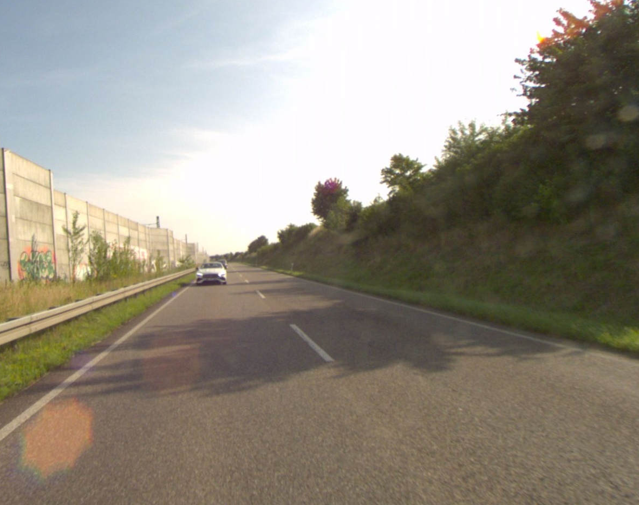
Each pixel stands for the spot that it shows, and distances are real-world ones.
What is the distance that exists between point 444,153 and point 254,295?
18115mm

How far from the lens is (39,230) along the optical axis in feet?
73.5

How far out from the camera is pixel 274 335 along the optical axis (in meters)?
10.7

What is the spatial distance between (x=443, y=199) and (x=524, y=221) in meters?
6.73

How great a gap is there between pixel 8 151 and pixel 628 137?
2278 cm

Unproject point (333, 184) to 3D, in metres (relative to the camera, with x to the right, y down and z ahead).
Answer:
(1.07, -9.33, 70.78)

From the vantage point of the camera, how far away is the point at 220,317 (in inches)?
552

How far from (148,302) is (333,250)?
114ft

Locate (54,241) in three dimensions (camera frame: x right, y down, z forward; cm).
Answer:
(-1438, -59, 2427)

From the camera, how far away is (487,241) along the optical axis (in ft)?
75.4

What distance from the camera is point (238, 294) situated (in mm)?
22530

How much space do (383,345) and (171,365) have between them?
3953mm

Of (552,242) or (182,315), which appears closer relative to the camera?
(182,315)

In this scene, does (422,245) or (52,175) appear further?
(422,245)

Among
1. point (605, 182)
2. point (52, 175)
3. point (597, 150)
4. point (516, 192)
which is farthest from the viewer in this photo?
point (52, 175)

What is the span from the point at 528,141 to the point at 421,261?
23.6ft

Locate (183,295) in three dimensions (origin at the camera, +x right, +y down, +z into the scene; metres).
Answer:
(-6.37, 1.99, 21.70)

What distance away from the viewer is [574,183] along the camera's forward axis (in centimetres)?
1986

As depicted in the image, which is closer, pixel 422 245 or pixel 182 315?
pixel 182 315

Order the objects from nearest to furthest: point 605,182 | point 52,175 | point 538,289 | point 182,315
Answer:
point 182,315, point 538,289, point 605,182, point 52,175

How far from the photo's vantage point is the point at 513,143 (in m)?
26.5

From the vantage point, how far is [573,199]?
732 inches

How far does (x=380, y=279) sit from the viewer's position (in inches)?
1137
